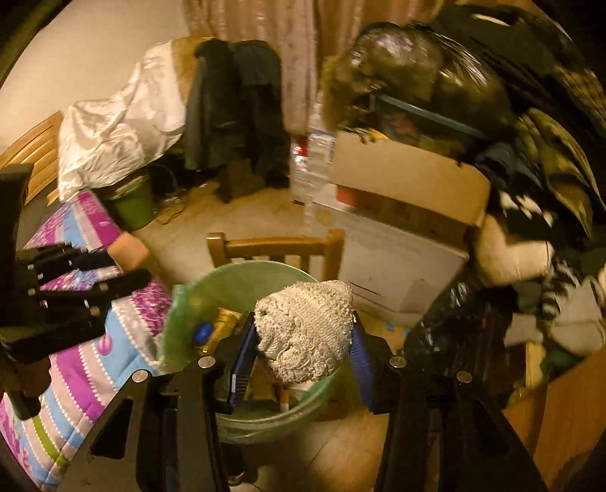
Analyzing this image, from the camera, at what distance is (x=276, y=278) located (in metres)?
0.376

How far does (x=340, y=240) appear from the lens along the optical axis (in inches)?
16.35

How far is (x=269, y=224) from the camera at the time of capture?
131.5cm

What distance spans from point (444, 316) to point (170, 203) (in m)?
1.650

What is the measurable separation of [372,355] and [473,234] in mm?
657

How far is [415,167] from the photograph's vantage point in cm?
44.7

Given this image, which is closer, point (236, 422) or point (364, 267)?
point (236, 422)

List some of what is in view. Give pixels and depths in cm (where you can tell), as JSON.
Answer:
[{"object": "water bottle", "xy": [314, 159]}, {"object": "small green bucket", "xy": [133, 204], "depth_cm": 112.2}, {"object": "wooden chair", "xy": [277, 246], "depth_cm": 42.4}, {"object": "crumpled off-white knitted cloth ball", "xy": [303, 333], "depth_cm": 10.5}, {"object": "sponge", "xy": [127, 252]}]

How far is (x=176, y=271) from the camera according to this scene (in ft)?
3.426

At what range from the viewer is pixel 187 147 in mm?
1015

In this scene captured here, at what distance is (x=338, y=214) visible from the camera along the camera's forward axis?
26.45 inches

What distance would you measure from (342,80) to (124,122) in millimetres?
1384

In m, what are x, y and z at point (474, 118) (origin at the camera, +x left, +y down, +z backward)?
(-0.342, -0.277, -0.303)

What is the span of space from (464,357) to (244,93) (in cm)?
139.6

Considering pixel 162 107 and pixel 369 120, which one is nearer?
pixel 369 120

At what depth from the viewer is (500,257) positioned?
416 millimetres

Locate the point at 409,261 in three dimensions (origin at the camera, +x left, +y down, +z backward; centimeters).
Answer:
(-31.6, 1.0, -63.9)

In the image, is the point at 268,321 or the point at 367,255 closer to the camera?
the point at 268,321
